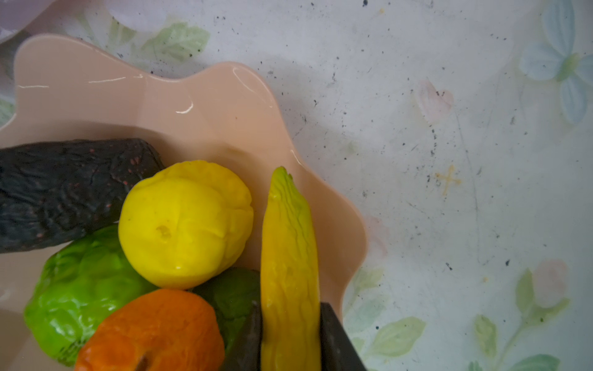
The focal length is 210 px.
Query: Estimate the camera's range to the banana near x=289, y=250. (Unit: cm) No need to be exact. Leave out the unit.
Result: 9
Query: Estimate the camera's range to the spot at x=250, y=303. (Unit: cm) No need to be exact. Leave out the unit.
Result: 12
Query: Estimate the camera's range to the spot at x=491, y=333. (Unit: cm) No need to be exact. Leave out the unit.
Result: 20
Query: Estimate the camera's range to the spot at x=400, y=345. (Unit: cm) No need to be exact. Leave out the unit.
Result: 19
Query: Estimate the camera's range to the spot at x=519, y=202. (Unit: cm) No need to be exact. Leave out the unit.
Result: 20
